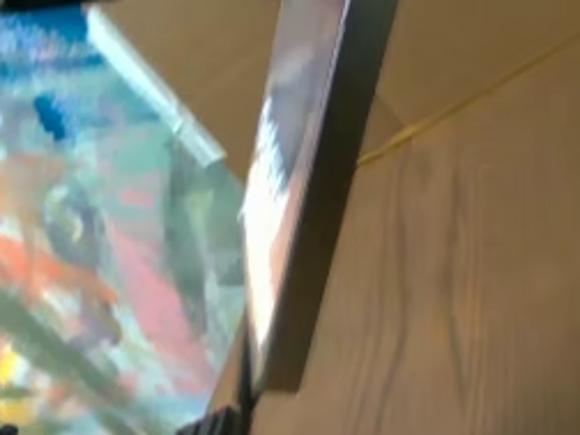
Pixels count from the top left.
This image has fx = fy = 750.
Which has the larger distance to the camera, the surface at (44, 277) or the surface at (553, 70)? Reply in plain English.
Measured from the camera, the farther of the surface at (44, 277) and the surface at (553, 70) is the surface at (44, 277).
Give the depth of the surface at (555, 111) relative to the camera. Reply in plain English.
The surface at (555, 111) is at a depth of 0.651 metres.
distance camera the surface at (58, 355)
Reply in plain English.
In camera coordinates, the surface at (58, 355) has a depth of 1.193 metres.
How far into the scene is the surface at (486, 70), counting from the camera? Reply in plain English.
Looking through the camera, the surface at (486, 70) is about 0.784 metres away.
Kindly provide the distance between the surface at (203, 72) and the surface at (555, 111). Reply in plain English.
Going straight from the surface at (203, 72) to the surface at (555, 111) covers 0.410 metres.
